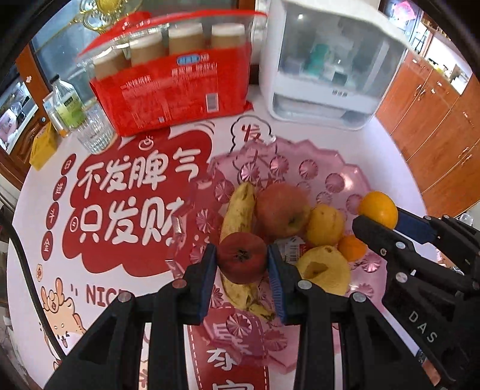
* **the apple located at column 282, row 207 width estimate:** 6 centimetres.
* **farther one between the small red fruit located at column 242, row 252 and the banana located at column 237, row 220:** The banana.
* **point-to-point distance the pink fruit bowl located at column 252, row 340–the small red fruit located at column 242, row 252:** 11 centimetres.
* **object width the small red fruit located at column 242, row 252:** 3 centimetres.
